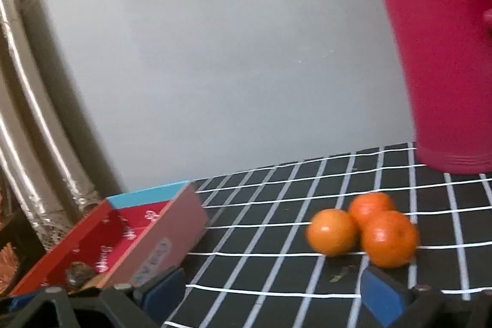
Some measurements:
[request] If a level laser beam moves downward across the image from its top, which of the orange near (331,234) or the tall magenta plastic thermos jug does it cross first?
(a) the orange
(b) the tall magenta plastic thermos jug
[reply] (b)
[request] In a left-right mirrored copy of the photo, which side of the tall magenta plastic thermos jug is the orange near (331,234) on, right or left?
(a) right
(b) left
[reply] (a)
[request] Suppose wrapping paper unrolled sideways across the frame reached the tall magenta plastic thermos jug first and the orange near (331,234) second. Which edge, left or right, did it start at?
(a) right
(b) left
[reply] (a)
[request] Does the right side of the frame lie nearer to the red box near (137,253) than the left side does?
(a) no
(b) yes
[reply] (a)
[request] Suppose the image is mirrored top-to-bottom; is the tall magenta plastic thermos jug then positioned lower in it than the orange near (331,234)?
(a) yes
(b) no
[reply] (a)
